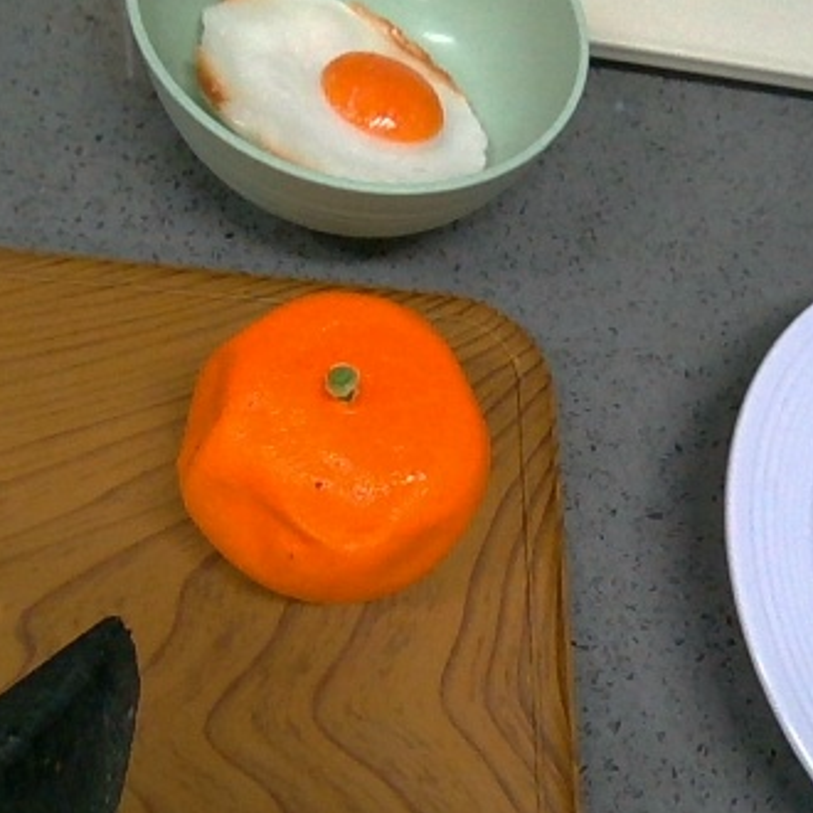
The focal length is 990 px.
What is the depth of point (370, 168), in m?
0.292
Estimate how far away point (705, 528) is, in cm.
30.2
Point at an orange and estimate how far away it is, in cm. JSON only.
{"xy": [336, 452], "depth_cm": 21.2}
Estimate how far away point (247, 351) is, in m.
0.217
